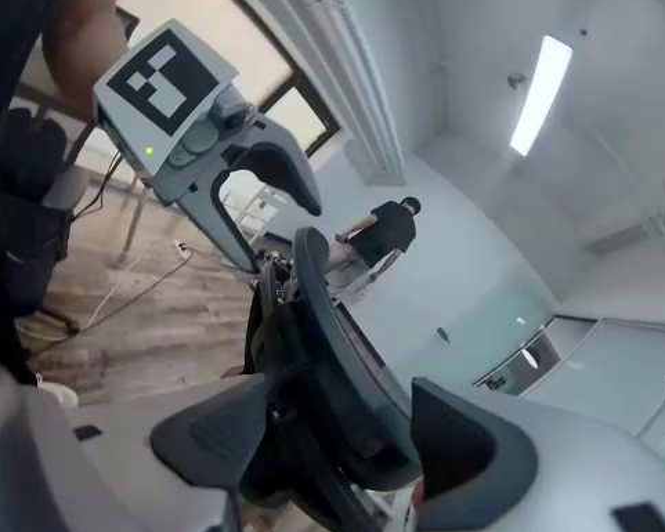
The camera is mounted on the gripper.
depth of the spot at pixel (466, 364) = 2.197 meters.
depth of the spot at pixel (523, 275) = 2.053 meters.
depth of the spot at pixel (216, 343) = 1.186 meters.
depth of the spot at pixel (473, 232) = 2.396 meters.
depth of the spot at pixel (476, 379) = 2.112 meters.
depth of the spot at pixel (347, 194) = 3.085 meters.
